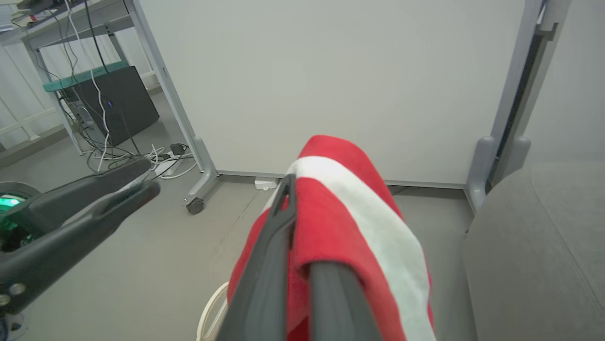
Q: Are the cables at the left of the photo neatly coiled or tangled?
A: Loose and tangled
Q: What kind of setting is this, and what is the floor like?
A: It is an indoor room, like an office or lab, with a plain grey floor.
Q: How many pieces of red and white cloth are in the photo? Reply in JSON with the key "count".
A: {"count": 1}
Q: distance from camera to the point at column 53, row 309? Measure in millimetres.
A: 634
